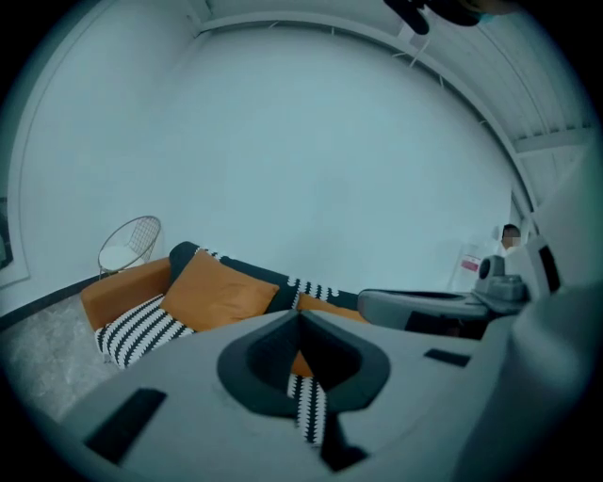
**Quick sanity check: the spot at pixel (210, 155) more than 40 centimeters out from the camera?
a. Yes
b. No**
a

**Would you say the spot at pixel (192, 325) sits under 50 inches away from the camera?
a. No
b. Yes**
b

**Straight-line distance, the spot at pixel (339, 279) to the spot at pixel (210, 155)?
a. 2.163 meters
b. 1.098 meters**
b

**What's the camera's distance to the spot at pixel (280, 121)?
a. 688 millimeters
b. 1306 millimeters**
a

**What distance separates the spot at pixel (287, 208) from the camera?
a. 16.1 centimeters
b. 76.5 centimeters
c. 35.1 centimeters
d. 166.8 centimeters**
b

